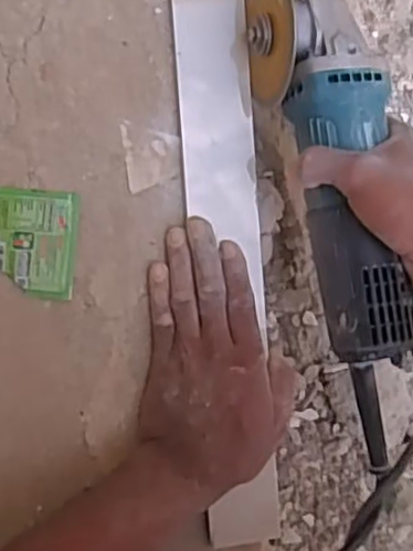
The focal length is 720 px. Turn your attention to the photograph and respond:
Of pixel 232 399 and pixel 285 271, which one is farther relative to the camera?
pixel 285 271

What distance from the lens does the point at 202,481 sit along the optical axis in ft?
1.613

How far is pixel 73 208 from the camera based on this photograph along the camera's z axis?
515 millimetres

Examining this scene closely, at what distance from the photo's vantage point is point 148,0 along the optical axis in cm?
49.9

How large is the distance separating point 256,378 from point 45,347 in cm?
15.2

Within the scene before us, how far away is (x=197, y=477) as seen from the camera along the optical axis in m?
0.490

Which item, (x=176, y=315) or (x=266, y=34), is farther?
(x=176, y=315)

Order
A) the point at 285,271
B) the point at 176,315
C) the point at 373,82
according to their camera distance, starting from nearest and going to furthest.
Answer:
1. the point at 373,82
2. the point at 176,315
3. the point at 285,271

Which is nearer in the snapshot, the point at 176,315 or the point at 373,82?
the point at 373,82

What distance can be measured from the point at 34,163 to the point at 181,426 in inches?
8.12

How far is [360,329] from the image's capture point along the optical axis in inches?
17.90

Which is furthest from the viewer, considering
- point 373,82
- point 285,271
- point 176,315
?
point 285,271

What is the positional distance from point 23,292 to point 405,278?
0.263 metres

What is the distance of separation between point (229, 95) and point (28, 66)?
14.4cm

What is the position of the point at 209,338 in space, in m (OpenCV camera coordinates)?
(0.002, 0.041, 0.505)

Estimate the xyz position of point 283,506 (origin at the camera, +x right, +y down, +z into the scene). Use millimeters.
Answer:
(58, 171, 579)

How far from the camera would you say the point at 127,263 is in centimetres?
52.4

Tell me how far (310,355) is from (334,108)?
0.209m

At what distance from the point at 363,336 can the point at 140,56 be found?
24.6 cm

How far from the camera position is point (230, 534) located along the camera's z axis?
555 millimetres

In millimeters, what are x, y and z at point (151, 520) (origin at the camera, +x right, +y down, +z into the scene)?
(-33, 146, 468)

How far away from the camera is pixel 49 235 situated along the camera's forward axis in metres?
0.515

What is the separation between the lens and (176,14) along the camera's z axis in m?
0.496
